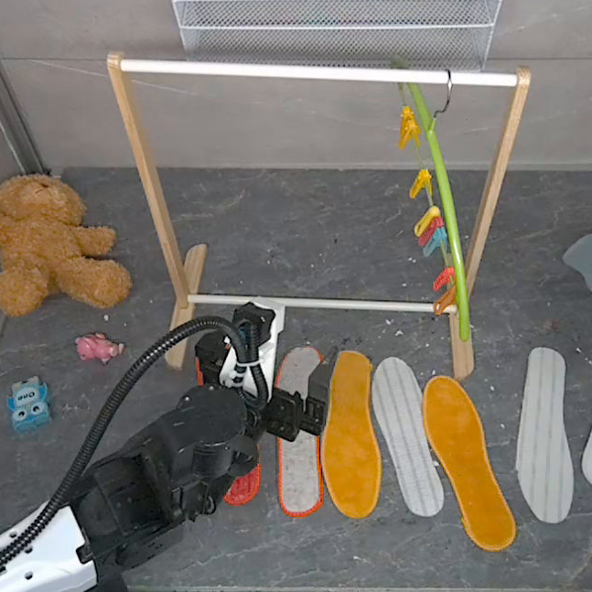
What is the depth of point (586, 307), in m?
1.049
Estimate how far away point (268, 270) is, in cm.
109.3
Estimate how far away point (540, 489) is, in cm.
86.8
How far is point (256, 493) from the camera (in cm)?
85.3
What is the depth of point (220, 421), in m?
0.527
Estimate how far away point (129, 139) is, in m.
0.766
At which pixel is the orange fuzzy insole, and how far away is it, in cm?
(456, 428), 91.4 cm
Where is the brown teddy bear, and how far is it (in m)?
(38, 230), 1.041 m
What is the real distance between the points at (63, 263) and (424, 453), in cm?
59.7
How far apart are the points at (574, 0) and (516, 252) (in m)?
0.407
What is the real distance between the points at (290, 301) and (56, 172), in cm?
53.7
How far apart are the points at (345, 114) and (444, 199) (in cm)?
47.0
